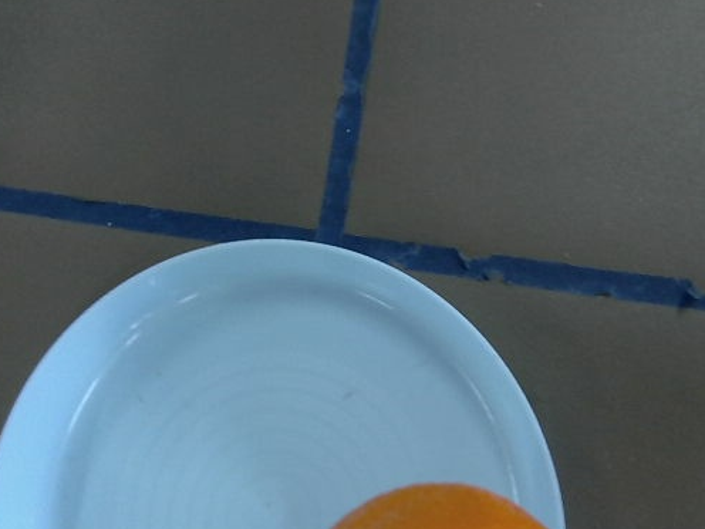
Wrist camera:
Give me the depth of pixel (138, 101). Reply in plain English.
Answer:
It's about 26.6 cm away.
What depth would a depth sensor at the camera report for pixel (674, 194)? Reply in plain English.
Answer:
That's 22.5 cm.
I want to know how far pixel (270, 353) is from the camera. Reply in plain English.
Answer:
It's roughly 23.3 cm from the lens.
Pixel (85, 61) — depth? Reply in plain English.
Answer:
The camera is 27.3 cm from pixel (85, 61).
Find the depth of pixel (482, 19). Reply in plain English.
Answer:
It's about 24.9 cm away.
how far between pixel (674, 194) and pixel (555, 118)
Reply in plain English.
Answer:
I get 5.0 cm.
